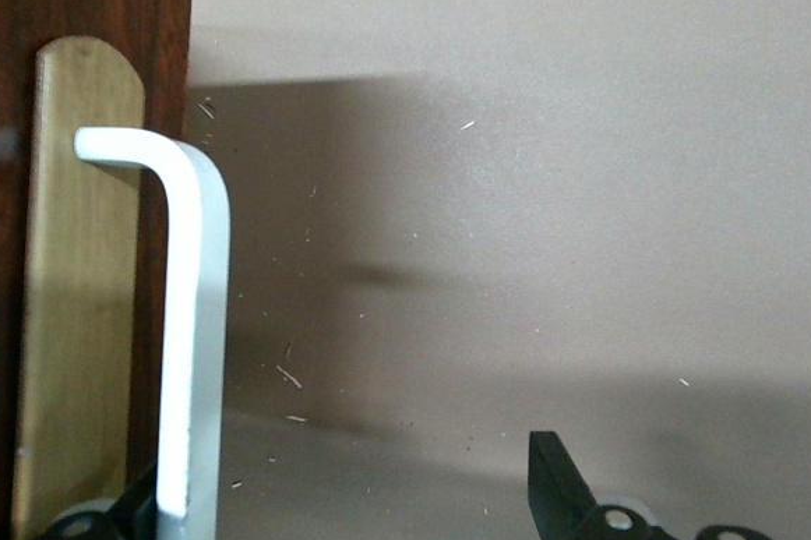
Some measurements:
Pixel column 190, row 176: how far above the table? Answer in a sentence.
Pixel column 190, row 176 is 15.7 cm above the table.
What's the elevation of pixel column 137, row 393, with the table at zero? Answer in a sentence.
Relative to the table, the height of pixel column 137, row 393 is 13.2 cm.
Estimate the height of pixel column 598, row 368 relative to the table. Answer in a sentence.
Pixel column 598, row 368 is 0.0 cm above the table.
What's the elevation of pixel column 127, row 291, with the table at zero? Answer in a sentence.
Relative to the table, the height of pixel column 127, row 291 is 14.0 cm.
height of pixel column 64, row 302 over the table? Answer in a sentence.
Measured up from the table, pixel column 64, row 302 is at 15.6 cm.
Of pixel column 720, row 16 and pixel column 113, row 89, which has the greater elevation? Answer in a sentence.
The one that's higher is pixel column 113, row 89.
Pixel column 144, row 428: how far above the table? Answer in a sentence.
Relative to the table, the height of pixel column 144, row 428 is 12.9 cm.
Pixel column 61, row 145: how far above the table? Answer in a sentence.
Measured up from the table, pixel column 61, row 145 is at 15.9 cm.
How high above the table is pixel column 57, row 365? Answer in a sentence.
Relative to the table, the height of pixel column 57, row 365 is 15.7 cm.
